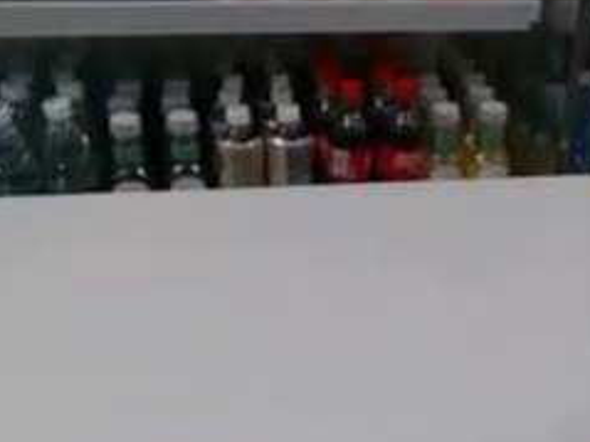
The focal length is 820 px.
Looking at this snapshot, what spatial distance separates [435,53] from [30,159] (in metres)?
0.625

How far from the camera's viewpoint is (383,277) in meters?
0.333

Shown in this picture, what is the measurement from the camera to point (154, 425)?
25.9 centimetres

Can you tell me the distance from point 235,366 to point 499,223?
155 mm

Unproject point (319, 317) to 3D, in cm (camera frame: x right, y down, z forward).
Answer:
(1.0, 3.7, 30.9)

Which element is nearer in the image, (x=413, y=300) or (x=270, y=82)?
(x=413, y=300)

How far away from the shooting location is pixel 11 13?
3.305ft

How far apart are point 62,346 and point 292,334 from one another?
81mm

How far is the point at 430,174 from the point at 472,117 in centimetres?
10.7

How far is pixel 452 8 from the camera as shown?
105.9cm

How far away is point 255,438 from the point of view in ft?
0.826

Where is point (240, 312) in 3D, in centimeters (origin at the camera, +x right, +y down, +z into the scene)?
(-2.0, 3.5, 31.2)

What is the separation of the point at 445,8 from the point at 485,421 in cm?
87.8

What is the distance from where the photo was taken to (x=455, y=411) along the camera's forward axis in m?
0.261

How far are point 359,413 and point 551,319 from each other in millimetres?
93

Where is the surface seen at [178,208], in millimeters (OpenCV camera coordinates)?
(-52, -5, 386)

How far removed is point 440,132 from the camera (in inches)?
45.03

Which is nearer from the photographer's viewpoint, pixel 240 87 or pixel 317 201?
pixel 317 201

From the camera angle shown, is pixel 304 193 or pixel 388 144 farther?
pixel 388 144

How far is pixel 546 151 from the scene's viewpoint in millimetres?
1131

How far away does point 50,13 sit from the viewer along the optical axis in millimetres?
1009

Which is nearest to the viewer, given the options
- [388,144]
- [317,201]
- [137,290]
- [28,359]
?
[28,359]

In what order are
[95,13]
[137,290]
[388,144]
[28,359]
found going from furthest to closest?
[388,144] → [95,13] → [137,290] → [28,359]
